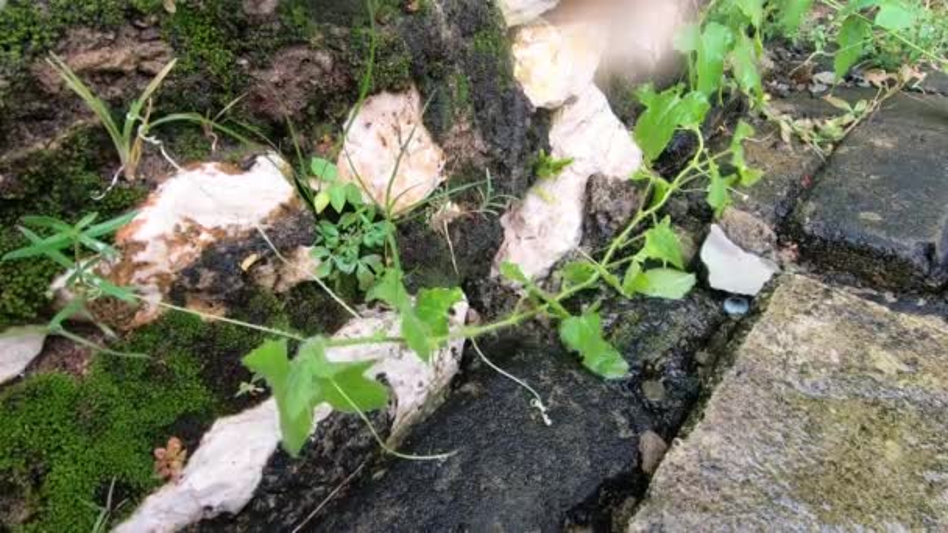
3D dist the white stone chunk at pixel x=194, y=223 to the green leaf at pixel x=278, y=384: 12.0 cm
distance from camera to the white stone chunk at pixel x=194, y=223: 50.6 cm
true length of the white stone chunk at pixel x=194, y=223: 14.4 cm
